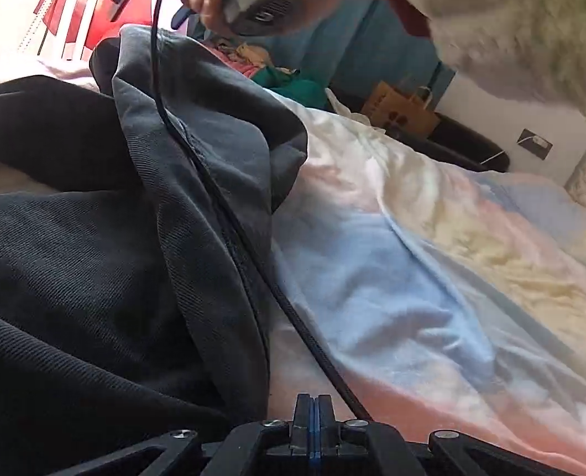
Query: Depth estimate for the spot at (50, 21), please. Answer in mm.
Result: From where the picture was taken, the spot at (50, 21) is about 962 millimetres away.
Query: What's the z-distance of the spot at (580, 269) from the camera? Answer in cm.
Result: The distance between the lens and the spot at (580, 269) is 66.9 centimetres.
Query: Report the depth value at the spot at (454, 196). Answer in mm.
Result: The range from the camera to the spot at (454, 196) is 668 millimetres.
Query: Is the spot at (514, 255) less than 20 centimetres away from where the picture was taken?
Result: no
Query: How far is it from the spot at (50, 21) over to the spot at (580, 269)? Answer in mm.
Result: Measured in 3D, the distance from the spot at (50, 21) to the spot at (580, 269) is 1509 millimetres.
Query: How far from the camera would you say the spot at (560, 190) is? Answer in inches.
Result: Looking through the camera, the spot at (560, 190) is about 40.2 inches away.
